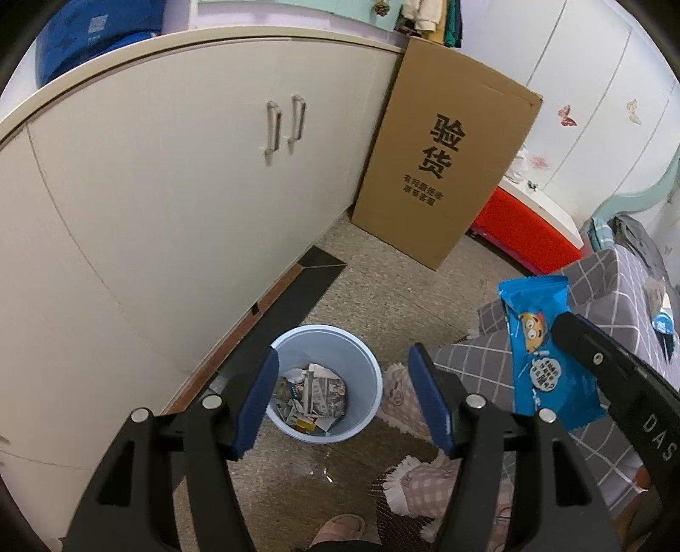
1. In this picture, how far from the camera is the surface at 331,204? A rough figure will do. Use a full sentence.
Judging by eye, the surface at 331,204 is 88 centimetres from the camera.
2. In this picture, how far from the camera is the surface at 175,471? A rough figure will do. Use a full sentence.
Judging by eye, the surface at 175,471 is 48 centimetres from the camera.
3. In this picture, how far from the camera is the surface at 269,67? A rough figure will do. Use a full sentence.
Judging by eye, the surface at 269,67 is 28 centimetres from the camera.
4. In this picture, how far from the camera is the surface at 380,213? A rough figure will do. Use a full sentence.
Judging by eye, the surface at 380,213 is 103 centimetres from the camera.
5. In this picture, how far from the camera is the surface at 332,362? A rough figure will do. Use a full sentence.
Judging by eye, the surface at 332,362 is 65 centimetres from the camera.
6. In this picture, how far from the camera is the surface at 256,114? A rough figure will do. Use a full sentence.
Judging by eye, the surface at 256,114 is 33 centimetres from the camera.
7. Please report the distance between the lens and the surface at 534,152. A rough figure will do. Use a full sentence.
Measured from the camera, the surface at 534,152 is 102 centimetres away.
